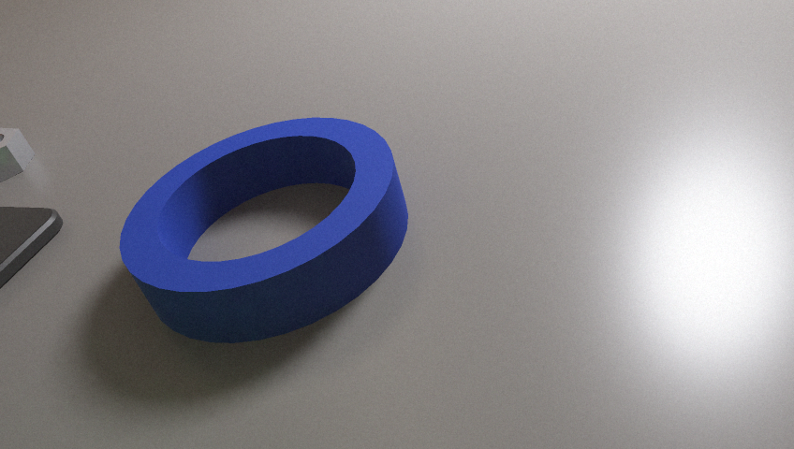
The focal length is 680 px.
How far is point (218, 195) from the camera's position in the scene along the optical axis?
28.5 centimetres

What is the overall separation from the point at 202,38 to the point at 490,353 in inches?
14.34

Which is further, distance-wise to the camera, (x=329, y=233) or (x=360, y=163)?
(x=360, y=163)

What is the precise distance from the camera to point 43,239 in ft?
0.99

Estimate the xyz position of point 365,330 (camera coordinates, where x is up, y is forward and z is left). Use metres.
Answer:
(-0.034, 0.216, 0.010)

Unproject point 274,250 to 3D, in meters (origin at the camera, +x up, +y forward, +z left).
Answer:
(-0.008, 0.220, 0.040)

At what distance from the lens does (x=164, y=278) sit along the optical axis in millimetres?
222

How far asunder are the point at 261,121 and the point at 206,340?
154mm

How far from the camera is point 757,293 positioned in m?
0.19

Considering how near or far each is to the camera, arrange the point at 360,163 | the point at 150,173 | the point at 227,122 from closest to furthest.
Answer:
the point at 360,163 → the point at 150,173 → the point at 227,122

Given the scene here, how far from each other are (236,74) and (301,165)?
0.492ft

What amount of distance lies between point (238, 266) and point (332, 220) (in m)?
0.03

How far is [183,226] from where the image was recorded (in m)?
0.27

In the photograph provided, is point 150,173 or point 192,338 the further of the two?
point 150,173

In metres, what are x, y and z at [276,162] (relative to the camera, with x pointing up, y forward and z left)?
(0.026, 0.288, 0.051)

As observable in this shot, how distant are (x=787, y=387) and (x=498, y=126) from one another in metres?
0.16

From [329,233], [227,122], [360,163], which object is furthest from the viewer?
[227,122]

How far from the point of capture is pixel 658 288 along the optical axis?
0.20 meters

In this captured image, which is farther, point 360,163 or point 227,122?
point 227,122

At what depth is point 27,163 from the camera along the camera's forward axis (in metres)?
0.38

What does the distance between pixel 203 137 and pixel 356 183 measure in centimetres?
14.6

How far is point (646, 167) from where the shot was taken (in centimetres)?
24.7

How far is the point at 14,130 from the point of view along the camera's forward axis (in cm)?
37.6
